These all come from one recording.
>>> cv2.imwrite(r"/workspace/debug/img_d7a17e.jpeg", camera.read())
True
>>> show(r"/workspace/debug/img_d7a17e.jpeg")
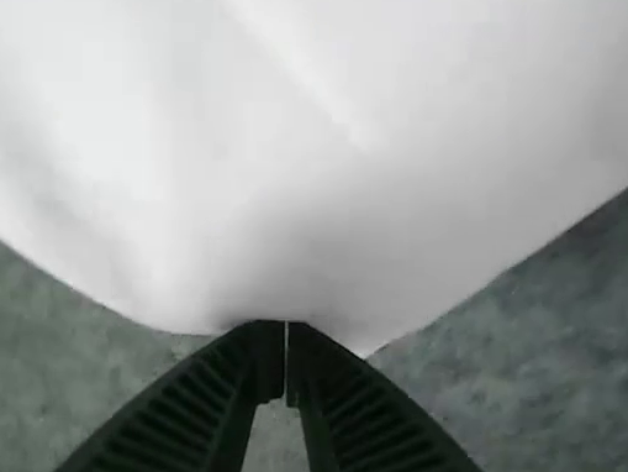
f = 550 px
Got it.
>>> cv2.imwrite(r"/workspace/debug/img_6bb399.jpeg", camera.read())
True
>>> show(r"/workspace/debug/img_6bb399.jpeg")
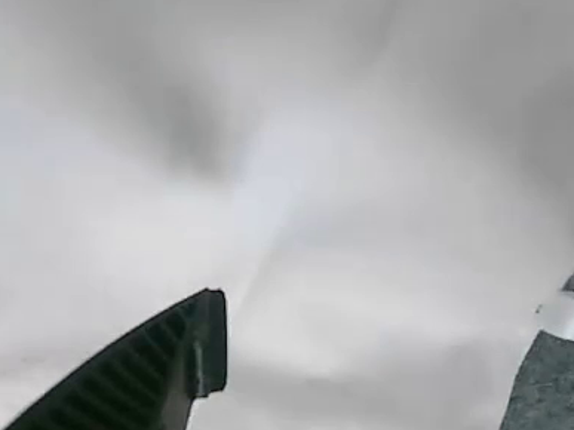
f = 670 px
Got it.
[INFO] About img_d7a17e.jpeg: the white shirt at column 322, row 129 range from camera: 0.111 m
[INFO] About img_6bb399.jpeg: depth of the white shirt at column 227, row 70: 0.146 m
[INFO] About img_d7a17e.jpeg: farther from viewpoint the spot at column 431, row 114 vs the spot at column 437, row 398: the spot at column 437, row 398
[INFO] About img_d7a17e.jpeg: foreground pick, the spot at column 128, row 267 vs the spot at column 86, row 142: the spot at column 86, row 142
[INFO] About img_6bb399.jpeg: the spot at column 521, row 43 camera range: 0.145 m
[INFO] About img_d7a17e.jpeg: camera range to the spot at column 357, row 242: 0.128 m
